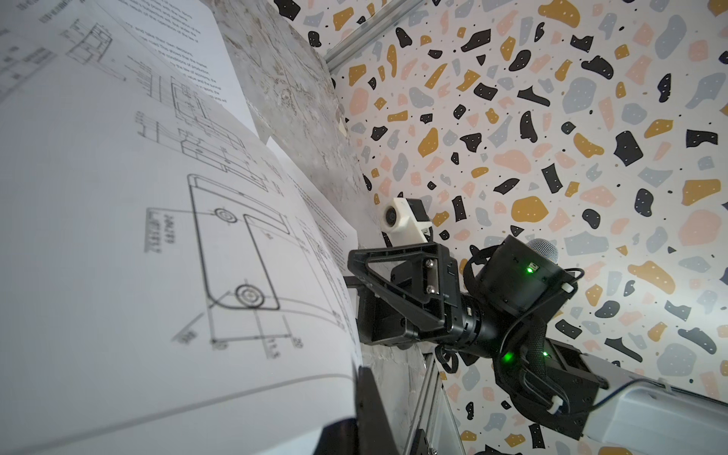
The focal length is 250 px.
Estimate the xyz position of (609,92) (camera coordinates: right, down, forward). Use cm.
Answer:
(47.1, -25.8, 47.9)

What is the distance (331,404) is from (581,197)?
2.109 ft

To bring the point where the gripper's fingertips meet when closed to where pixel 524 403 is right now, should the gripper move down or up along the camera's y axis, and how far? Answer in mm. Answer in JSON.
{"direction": "down", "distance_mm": 88}

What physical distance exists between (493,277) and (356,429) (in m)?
0.23

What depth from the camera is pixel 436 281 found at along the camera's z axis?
7.84 inches

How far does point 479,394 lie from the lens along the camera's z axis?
1.986 feet

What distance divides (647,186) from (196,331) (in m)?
0.72

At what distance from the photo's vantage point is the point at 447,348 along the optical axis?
0.25 m

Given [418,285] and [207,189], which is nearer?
[207,189]

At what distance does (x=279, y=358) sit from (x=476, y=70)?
66.2 centimetres

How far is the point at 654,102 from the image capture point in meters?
0.46

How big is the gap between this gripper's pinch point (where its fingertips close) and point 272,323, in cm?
4.5

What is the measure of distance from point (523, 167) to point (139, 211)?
2.084 ft

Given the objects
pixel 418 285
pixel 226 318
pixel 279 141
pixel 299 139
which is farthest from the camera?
pixel 299 139

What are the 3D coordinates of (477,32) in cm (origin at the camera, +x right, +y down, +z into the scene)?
(24.9, -40.6, 53.6)

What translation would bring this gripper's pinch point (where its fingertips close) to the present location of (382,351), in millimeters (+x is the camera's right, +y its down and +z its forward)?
(38, 115, 308)

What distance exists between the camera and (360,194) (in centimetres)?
53.1

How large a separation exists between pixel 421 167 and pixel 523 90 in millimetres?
241

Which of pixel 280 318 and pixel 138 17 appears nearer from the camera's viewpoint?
pixel 280 318

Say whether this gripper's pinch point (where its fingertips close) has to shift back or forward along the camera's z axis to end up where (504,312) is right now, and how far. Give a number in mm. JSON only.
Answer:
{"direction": "forward", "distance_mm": 154}

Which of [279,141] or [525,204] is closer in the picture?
[279,141]

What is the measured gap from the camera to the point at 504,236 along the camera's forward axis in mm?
560

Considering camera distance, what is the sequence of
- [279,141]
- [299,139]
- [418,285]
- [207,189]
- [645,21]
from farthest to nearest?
1. [645,21]
2. [299,139]
3. [279,141]
4. [418,285]
5. [207,189]

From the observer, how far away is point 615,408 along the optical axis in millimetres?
218

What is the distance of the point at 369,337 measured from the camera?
253mm

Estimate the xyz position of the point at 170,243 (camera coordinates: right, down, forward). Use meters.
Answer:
(-0.047, 0.001, 0.063)

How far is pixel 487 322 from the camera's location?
0.25m
